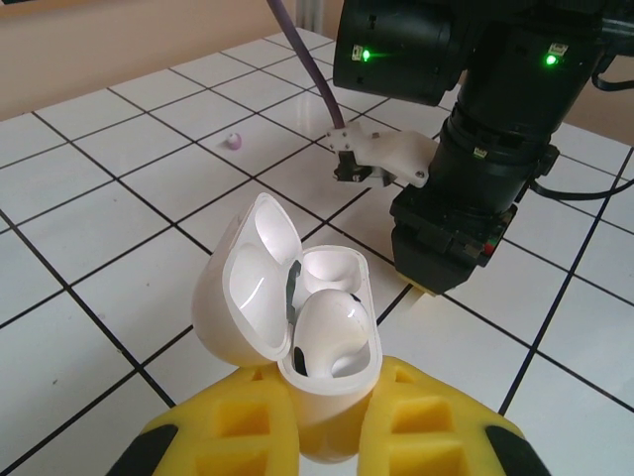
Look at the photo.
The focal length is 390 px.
(1) Is the width of the earbud at 333,327 shorter than 3cm?
(A) No (B) Yes
Solution: B
(2) the move from the earbud at 333,327 to the charging case at 259,278 in camera left/right, up/down, forward/back?
Solution: Left: 1.5cm, up: 0.9cm, forward: 0.8cm
